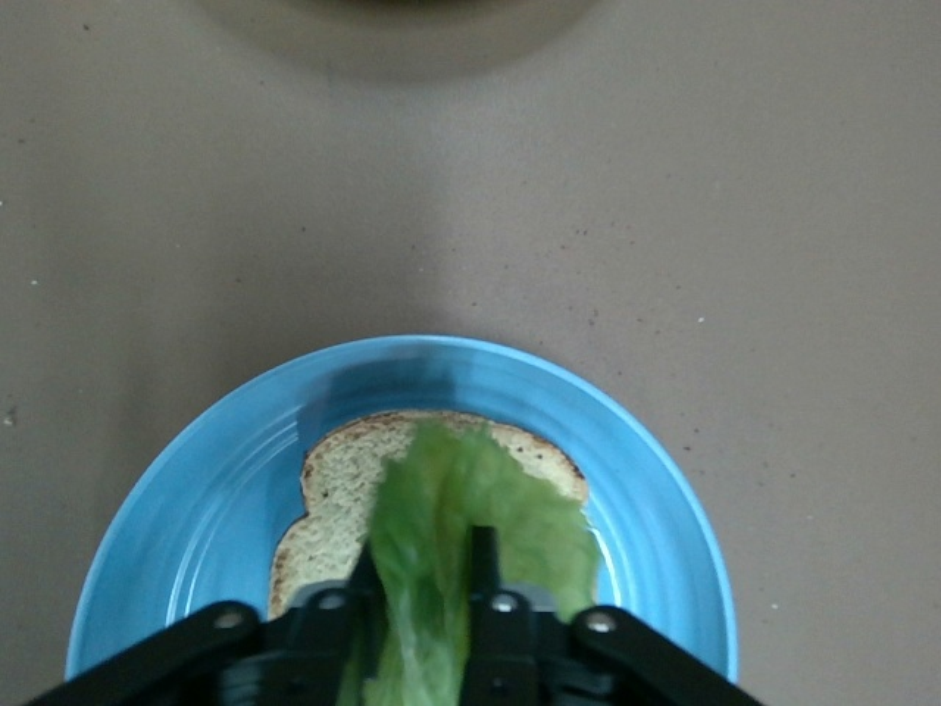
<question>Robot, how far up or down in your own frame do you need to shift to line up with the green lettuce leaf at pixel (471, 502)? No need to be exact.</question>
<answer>0.02 metres up</answer>
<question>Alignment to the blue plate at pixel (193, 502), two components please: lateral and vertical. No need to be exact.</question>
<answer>0.07 metres left; 0.02 metres up</answer>
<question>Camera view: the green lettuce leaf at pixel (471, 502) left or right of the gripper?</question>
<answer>right</answer>
